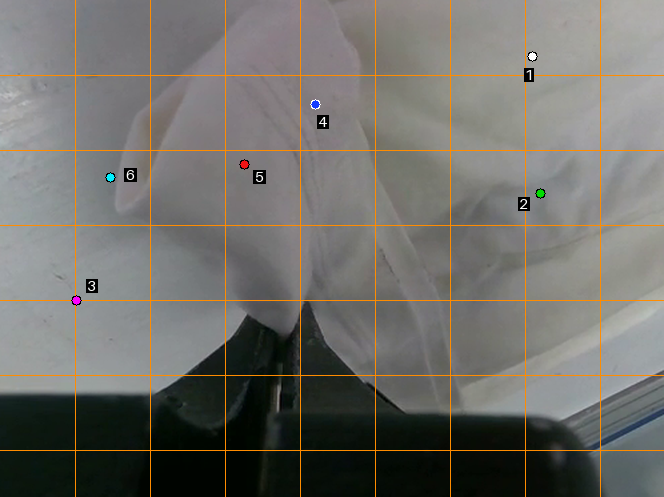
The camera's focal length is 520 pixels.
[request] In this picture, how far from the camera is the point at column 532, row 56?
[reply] 14.4 cm
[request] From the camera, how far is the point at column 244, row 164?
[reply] 11.7 cm
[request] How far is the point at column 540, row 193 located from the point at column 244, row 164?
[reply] 11.3 cm
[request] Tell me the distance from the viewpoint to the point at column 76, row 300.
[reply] 14.7 cm
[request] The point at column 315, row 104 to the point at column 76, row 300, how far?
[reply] 8.9 cm
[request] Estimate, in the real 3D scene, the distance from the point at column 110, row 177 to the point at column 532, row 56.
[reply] 11.6 cm
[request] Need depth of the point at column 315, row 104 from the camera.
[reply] 12.1 cm
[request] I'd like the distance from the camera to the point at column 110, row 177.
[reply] 12.5 cm
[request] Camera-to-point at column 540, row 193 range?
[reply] 18.3 cm
